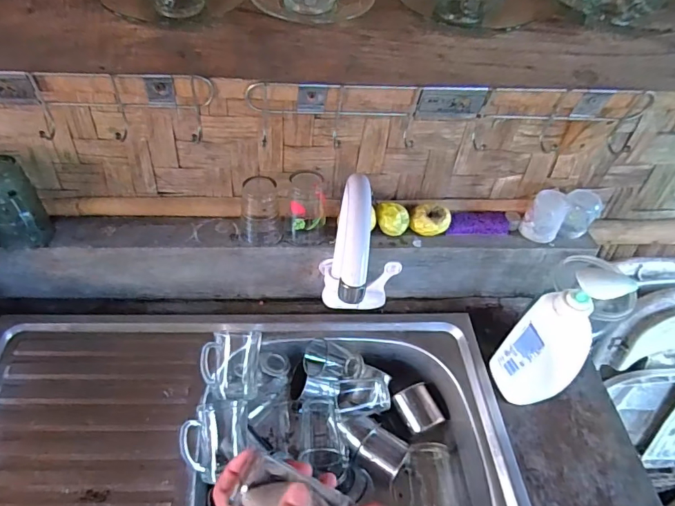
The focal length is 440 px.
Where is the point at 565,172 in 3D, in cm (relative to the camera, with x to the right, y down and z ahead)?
(33.6, -12.2, 71.3)

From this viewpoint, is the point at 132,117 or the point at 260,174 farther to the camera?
the point at 260,174

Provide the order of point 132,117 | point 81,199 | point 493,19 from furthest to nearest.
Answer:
point 81,199, point 132,117, point 493,19

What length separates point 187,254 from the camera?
25.45 inches

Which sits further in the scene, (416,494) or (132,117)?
(416,494)

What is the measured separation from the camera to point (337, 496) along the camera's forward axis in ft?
1.158

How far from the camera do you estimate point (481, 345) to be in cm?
71.3

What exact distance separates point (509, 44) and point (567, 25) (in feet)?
0.279

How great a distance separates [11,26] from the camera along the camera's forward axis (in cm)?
37.2

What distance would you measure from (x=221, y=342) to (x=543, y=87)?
1.621ft

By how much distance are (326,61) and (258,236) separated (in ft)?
1.075

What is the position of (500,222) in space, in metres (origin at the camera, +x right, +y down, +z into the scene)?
(0.247, -0.048, 0.724)

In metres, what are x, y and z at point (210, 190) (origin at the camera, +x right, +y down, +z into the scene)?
(-0.203, -0.099, 0.677)

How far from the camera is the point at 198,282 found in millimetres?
695

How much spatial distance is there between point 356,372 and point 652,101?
499 millimetres

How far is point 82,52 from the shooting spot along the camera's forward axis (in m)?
0.360

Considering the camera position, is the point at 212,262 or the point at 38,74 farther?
the point at 212,262

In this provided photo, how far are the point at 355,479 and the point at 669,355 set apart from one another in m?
0.628

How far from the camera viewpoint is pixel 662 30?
1.534 feet

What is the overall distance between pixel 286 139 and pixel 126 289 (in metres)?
0.356

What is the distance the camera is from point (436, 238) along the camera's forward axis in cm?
69.6

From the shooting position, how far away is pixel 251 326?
70.8 centimetres

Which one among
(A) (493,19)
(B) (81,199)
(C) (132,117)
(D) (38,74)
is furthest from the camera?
(B) (81,199)
